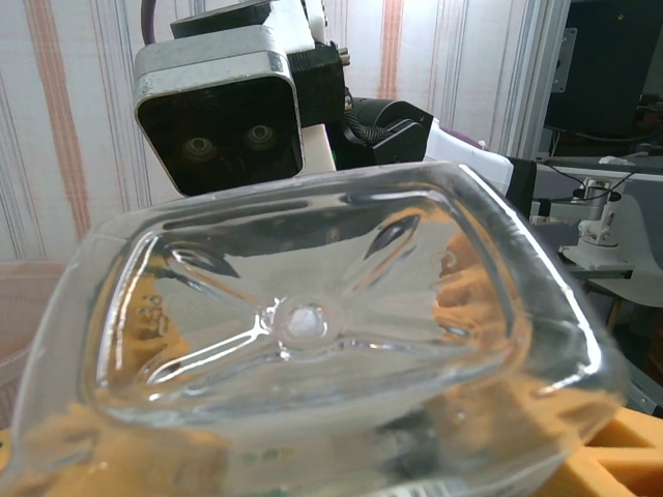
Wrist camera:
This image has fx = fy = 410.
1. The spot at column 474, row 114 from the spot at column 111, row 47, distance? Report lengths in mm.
600 mm
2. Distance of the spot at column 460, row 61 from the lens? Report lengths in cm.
67.0 cm
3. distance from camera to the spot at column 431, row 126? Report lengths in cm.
28.7 cm
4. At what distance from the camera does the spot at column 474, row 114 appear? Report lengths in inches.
27.7 in
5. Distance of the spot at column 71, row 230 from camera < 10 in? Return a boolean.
false
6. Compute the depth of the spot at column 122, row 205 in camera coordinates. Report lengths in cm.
69.3 cm
